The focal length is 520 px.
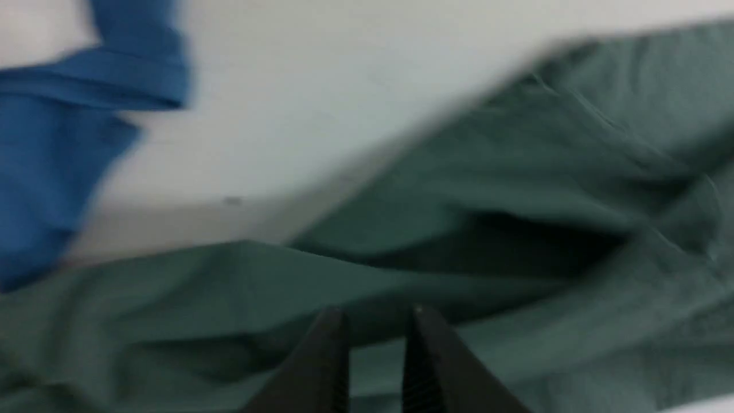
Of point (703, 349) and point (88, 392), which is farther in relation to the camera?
point (703, 349)

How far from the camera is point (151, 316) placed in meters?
0.23

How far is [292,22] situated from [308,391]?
218 mm

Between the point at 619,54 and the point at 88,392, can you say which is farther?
the point at 619,54

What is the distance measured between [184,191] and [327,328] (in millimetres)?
164

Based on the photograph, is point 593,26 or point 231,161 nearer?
point 231,161

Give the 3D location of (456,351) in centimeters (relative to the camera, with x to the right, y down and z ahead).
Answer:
(1.6, 2.5, 9.3)

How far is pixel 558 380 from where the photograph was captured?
0.27 meters

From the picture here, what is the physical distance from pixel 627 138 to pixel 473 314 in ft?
0.42

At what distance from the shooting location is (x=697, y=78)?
0.987 feet

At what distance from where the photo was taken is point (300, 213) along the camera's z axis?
0.831 ft

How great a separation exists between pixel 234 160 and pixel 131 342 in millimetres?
93

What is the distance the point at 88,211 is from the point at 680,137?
0.31 metres

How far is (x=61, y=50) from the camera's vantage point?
0.720 feet

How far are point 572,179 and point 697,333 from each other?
0.369 ft

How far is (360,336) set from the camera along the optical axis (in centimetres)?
24.7

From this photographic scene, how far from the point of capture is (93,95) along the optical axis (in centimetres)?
22.4

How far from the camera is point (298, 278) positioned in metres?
0.24

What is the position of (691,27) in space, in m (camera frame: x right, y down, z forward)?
(0.197, -0.113, 0.317)

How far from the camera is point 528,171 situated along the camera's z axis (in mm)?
271

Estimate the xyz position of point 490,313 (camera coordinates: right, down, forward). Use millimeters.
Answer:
(60, 50, 259)
